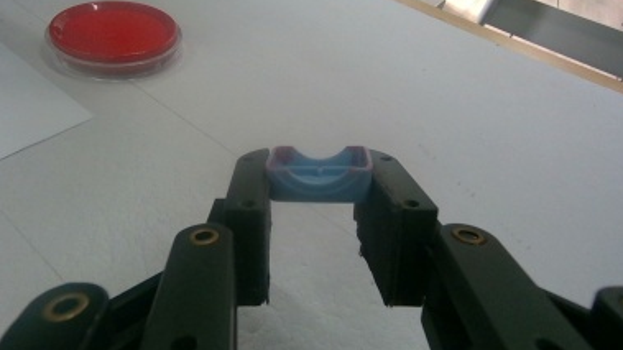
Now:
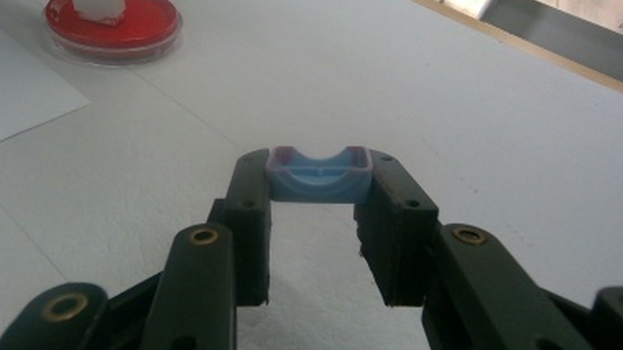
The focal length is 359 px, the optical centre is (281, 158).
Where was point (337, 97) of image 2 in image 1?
[335, 105]
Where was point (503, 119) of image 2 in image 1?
[501, 122]
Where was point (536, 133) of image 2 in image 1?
[534, 136]
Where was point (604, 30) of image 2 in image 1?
[606, 28]
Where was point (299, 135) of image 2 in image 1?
[297, 143]
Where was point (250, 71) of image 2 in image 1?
[249, 81]
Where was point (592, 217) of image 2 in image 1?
[591, 218]
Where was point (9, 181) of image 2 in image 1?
[15, 195]
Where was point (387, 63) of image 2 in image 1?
[384, 69]
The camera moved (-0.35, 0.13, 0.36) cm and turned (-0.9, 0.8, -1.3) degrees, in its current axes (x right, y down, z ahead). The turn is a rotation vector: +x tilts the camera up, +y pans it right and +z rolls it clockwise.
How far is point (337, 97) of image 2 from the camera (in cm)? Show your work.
In image 1: (335, 105)
Lens distortion: small
Corrected for the turn = (335, 105) rotated by (0.9, -0.8, 1.3) degrees = (331, 101)
Disparity in x = 331 - 337 = -6 px, too small to triangulate
Depth ≈ 22.5 cm
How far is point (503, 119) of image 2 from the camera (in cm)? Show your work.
In image 1: (501, 122)
Lens distortion: small
Corrected for the turn = (501, 122) rotated by (0.9, -0.8, 1.3) degrees = (495, 122)
Disparity in x = 495 - 503 = -8 px, too small to triangulate
Depth ≈ 24.6 cm
